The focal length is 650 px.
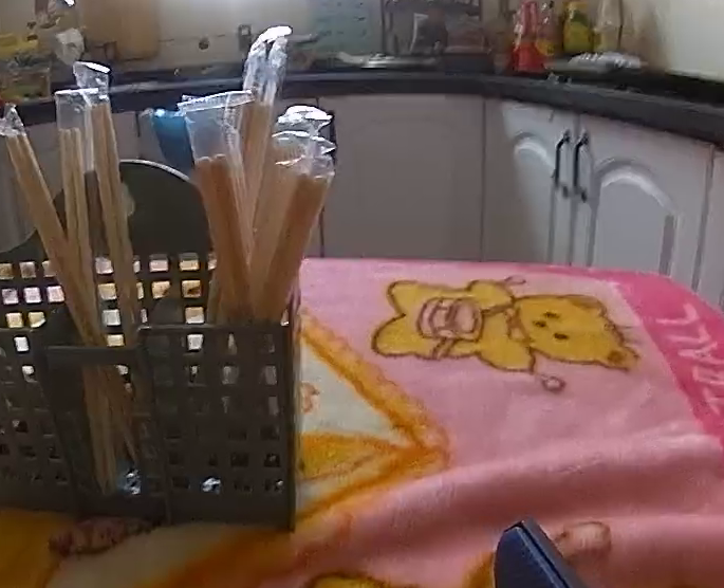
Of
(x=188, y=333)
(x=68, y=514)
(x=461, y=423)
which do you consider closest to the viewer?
(x=188, y=333)

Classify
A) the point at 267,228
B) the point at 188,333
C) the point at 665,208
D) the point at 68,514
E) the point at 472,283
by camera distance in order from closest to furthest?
the point at 267,228
the point at 188,333
the point at 68,514
the point at 472,283
the point at 665,208

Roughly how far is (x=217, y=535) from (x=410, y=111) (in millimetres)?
1356

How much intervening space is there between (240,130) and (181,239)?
122 millimetres

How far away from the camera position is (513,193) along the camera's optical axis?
1.455 metres

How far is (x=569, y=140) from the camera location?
1.169m

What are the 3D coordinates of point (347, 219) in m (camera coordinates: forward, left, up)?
(1.572, 0.034, 0.180)

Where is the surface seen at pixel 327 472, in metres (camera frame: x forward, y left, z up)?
(0.334, 0.017, -0.094)

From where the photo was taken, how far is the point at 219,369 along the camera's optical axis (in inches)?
10.22

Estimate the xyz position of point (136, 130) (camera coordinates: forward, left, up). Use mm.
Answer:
(1389, 501, 382)

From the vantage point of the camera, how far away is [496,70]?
182.9cm

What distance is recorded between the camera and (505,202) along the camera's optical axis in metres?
1.505

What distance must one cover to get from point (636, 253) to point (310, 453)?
815mm

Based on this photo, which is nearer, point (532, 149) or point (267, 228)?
point (267, 228)

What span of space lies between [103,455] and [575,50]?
184.6 centimetres

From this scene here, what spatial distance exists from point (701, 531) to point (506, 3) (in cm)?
200.0

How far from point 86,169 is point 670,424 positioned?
1.216 ft

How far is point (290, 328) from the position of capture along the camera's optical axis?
254 millimetres

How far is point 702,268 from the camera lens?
0.819 metres

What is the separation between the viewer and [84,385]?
26.5cm

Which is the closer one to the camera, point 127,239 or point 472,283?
point 127,239

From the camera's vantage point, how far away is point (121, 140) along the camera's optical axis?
1392 millimetres

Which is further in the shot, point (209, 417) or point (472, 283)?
point (472, 283)
